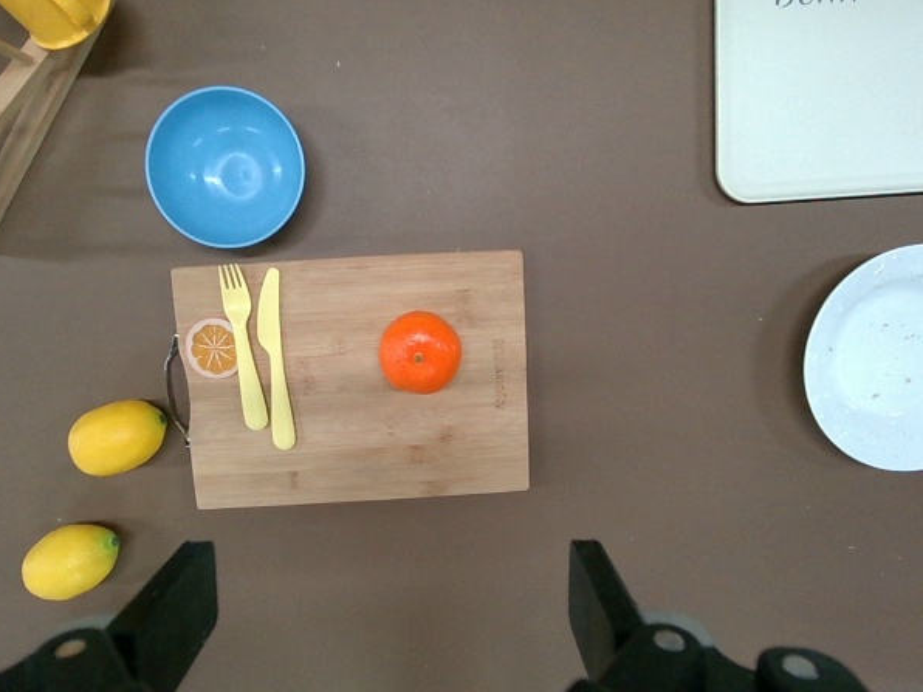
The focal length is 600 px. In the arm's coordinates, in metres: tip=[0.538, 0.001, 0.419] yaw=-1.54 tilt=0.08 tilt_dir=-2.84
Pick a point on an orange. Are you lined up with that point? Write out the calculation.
Orange: pixel (418, 344)
Spot straight below the gripper: (411, 332)
Error right in the picture ≈ 0.006 m
Error up in the picture ≈ -0.009 m
Picture right, in the arm's axes = (cos(yaw), sin(yaw)) = (cos(-1.54), sin(-1.54)) = (0.031, -1.000)
Picture up, in the arm's axes = (-sin(yaw), cos(yaw)) = (1.000, 0.031)
Move = error right × picture right + error up × picture up = 0.006 × (0.031, -1.000) + (-0.009) × (1.000, 0.031) = (-0.009, -0.006) m
Goal = tip + move = (0.538, 0.001) + (-0.009, -0.006) = (0.529, -0.005) m
Length of the move = √((-0.009)² + (-0.006)²) = 0.011 m
Lined up (within 0.02 m)? 0.011 < 0.02, so yes
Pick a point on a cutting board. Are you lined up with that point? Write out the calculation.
Cutting board: pixel (374, 443)
Spot straight below the gripper: (411, 332)
Error right in the picture ≈ -0.042 m
Error up in the picture ≈ -0.117 m
Picture right, in the arm's axes = (cos(yaw), sin(yaw)) = (cos(-1.54), sin(-1.54)) = (0.031, -1.000)
Picture up, in the arm's axes = (-sin(yaw), cos(yaw)) = (1.000, 0.031)
Move = error right × picture right + error up × picture up = -0.042 × (0.031, -1.000) + (-0.117) × (1.000, 0.031) = (-0.118, 0.038) m
Goal = tip + move = (0.538, 0.001) + (-0.118, 0.038) = (0.420, 0.039) m
Length of the move = √((-0.118)² + 0.038²) = 0.124 m
Lined up (within 0.02 m)? 0.124 ≥ 0.02, so no
